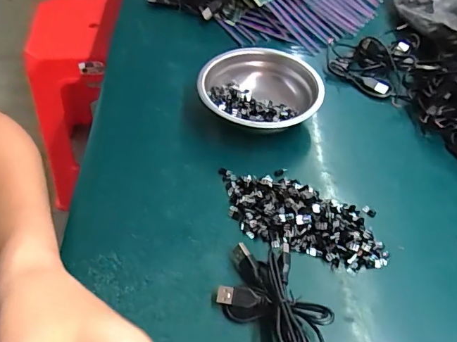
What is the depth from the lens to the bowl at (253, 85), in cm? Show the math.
Edge pixels: (199, 72), (322, 103)
Actual span across the line of sight: about 13.6 cm
Span in the image = sqrt((322 - 199)^2 + (103 - 72)^2) = 127 px
Focal length: about 440 px
Depth = focal length * actual span / span in the image = 440 * 13.6 / 127 = 47.1 cm
